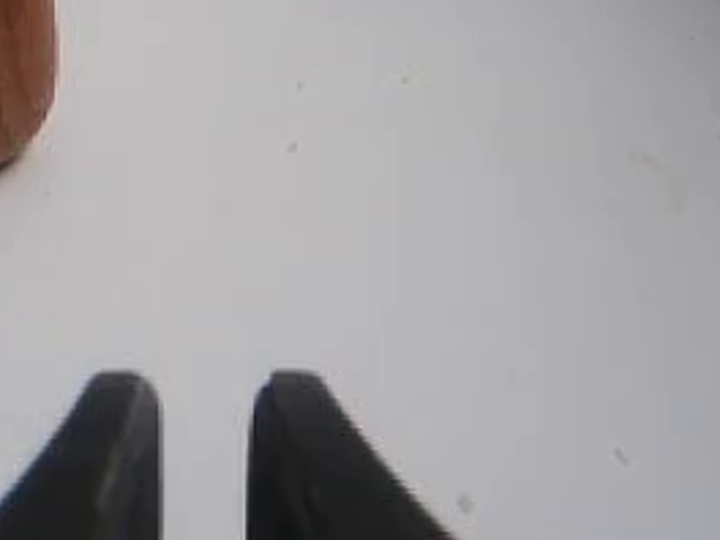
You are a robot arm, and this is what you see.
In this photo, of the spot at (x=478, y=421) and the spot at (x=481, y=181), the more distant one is the spot at (x=481, y=181).
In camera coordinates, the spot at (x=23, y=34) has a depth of 409 millimeters.
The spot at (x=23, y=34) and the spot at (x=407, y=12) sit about 229 millimeters from each other.
